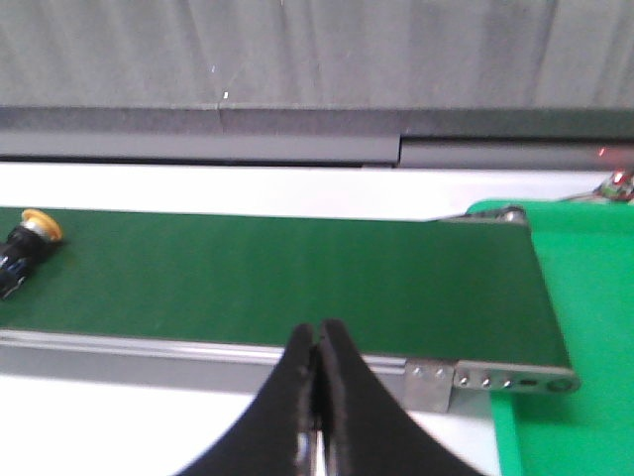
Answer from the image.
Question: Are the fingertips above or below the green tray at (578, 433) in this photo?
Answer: above

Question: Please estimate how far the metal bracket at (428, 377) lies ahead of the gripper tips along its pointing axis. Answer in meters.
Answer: 0.186

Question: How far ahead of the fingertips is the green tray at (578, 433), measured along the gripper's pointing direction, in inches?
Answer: 7.0

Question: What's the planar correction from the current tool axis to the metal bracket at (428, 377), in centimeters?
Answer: 7.8 to the right, 14.9 down

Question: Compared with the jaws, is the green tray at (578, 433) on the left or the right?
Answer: right

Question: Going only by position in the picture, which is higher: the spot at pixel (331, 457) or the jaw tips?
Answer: the jaw tips

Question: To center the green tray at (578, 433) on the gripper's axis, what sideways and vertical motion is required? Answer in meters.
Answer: 0.188 to the right, 0.193 down

